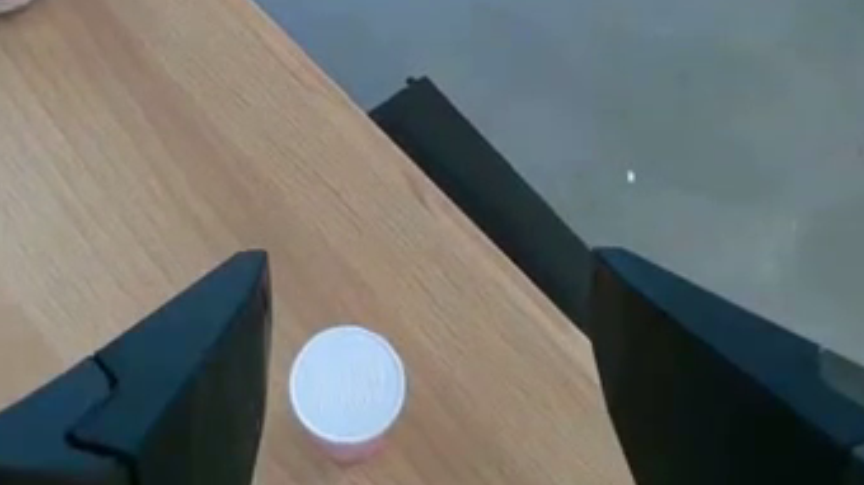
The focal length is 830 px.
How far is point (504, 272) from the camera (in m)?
0.263
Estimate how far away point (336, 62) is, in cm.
145.9
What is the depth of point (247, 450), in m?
0.091
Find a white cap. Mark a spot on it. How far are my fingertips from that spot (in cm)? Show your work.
Where the fingertips would meet: pixel (446, 281), depth ≈ 10.9 cm
White cap: pixel (349, 387), depth ≈ 18.5 cm
Ahead = object depth - fingertip depth = 18.5 - 10.9 = 7.6 cm
Right of the fingertips ≈ -1.4 cm
Down from the fingertips ≈ 3.7 cm
Total distance = sqrt(ahead^2 + right^2 + down^2) = sqrt(7.6^2 + (-1.4)^2 + 3.7^2) = 8.6 cm
